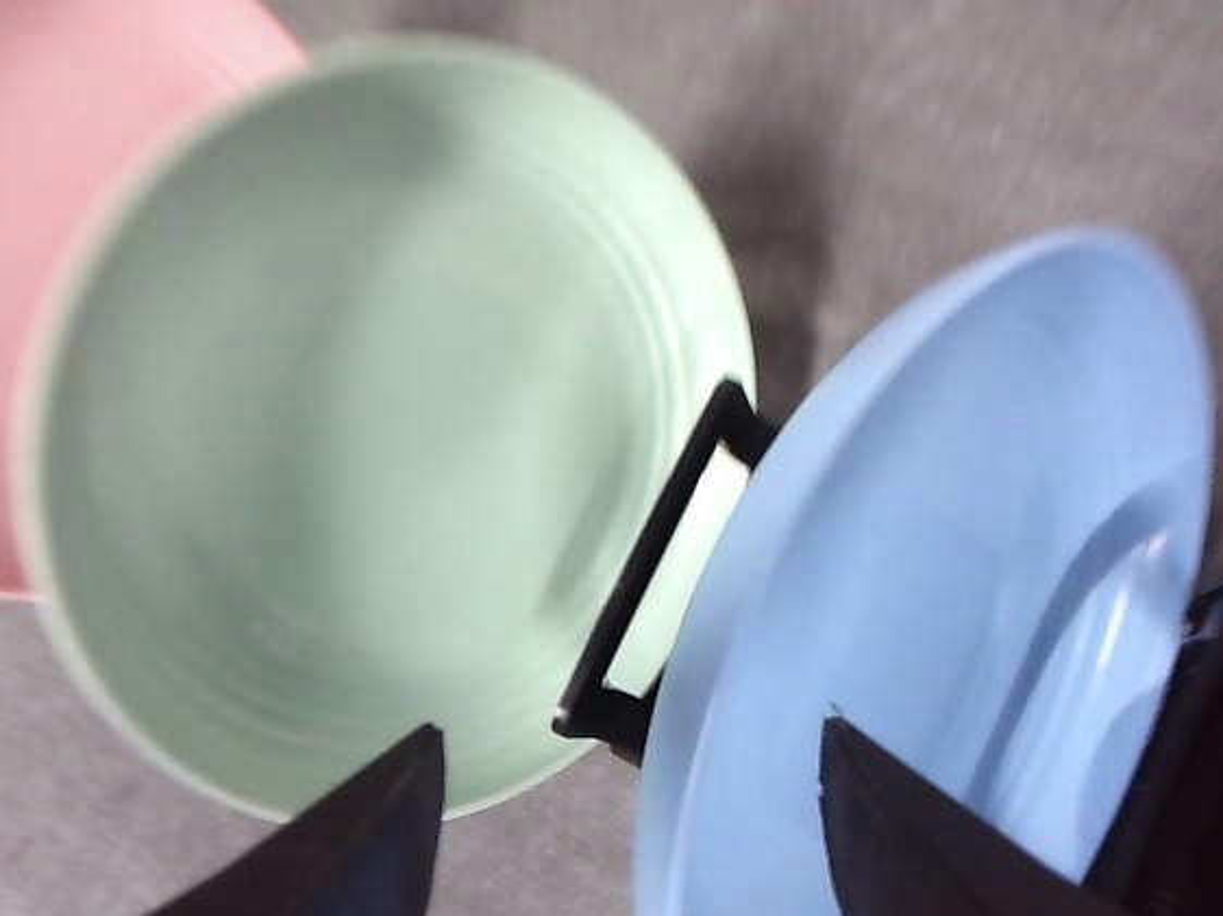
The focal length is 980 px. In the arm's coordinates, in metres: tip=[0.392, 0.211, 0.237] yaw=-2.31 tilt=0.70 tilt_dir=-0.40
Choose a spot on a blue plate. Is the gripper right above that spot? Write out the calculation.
Blue plate: pixel (954, 564)
Going straight down, the gripper lands at: (681, 764)
Offset right in the image ≈ 0.049 m
Offset up in the image ≈ 0.053 m
Image right, in the arm's axes = (cos(yaw), sin(yaw)) = (cos(-2.31), sin(-2.31)) = (-0.674, -0.739)
Image up, in the arm's axes = (-sin(yaw), cos(yaw)) = (0.739, -0.674)
Move = offset right · image right + offset up · image up = 0.049 · (-0.674, -0.739) + 0.053 · (0.739, -0.674) = (0.006, -0.072) m
Target = tip + move = (0.392, 0.211) + (0.006, -0.072) = (0.398, 0.139) m
Length of the move = √(0.006² + (-0.072)²) = 0.072 m
Lined up (within 0.02 m)? 0.072 ≥ 0.02, so no
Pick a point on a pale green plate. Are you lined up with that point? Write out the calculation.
Pale green plate: pixel (384, 357)
Going straight down, the gripper lands at: (681, 764)
Offset right in the image ≈ -0.093 m
Offset up in the image ≈ 0.108 m
Image right, in the arm's axes = (cos(yaw), sin(yaw)) = (cos(-2.31), sin(-2.31)) = (-0.674, -0.739)
Image up, in the arm's axes = (-sin(yaw), cos(yaw)) = (0.739, -0.674)
Move = offset right · image right + offset up · image up = -0.093 · (-0.674, -0.739) + 0.108 · (0.739, -0.674) = (0.142, -0.004) m
Target = tip + move = (0.392, 0.211) + (0.142, -0.004) = (0.534, 0.207) m
Length of the move = √(0.142² + (-0.004)²) = 0.142 m
Lined up (within 0.02 m)? 0.142 ≥ 0.02, so no
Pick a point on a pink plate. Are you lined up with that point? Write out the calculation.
Pink plate: pixel (46, 96)
Going straight down, the gripper lands at: (681, 764)
Offset right in the image ≈ -0.210 m
Offset up in the image ≈ 0.202 m
Image right, in the arm's axes = (cos(yaw), sin(yaw)) = (cos(-2.31), sin(-2.31)) = (-0.674, -0.739)
Image up, in the arm's axes = (-sin(yaw), cos(yaw)) = (0.739, -0.674)
Move = offset right · image right + offset up · image up = -0.210 · (-0.674, -0.739) + 0.202 · (0.739, -0.674) = (0.291, 0.019) m
Target = tip + move = (0.392, 0.211) + (0.291, 0.019) = (0.683, 0.230) m
Length of the move = √(0.291² + 0.019²) = 0.292 m
Lined up (within 0.02 m)? 0.292 ≥ 0.02, so no
